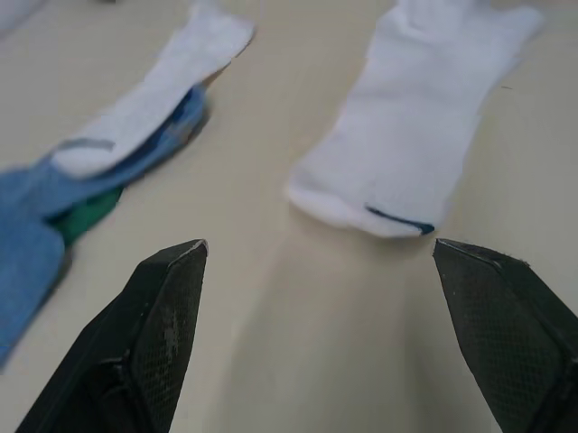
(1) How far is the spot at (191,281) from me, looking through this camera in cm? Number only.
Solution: 8.7
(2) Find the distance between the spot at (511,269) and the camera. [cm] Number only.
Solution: 7.2
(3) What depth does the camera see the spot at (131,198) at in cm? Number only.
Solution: 23.8
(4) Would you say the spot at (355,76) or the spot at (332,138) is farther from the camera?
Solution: spot at (355,76)
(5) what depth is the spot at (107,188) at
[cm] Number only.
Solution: 23.5
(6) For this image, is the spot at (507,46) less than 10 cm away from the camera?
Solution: no
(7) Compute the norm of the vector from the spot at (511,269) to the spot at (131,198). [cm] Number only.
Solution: 22.6
